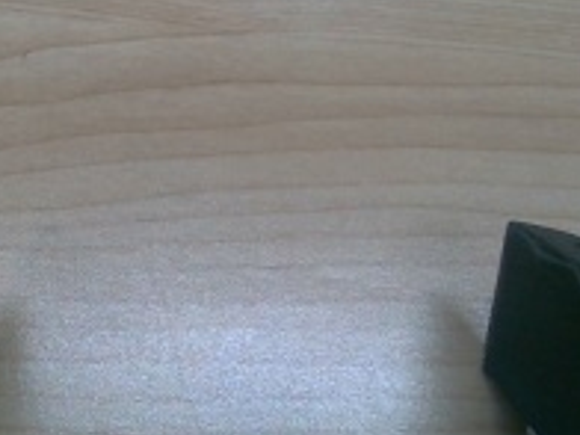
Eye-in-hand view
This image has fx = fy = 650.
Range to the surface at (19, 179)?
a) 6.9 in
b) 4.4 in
b) 4.4 in
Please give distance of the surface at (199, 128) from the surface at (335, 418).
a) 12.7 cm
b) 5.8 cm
b) 5.8 cm
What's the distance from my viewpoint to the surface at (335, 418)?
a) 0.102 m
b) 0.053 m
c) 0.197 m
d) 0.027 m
a) 0.102 m
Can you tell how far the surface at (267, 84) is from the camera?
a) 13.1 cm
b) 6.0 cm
a) 13.1 cm
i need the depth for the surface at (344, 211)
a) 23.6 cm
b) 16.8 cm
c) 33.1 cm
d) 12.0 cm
d) 12.0 cm
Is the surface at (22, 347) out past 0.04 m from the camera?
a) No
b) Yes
b) Yes
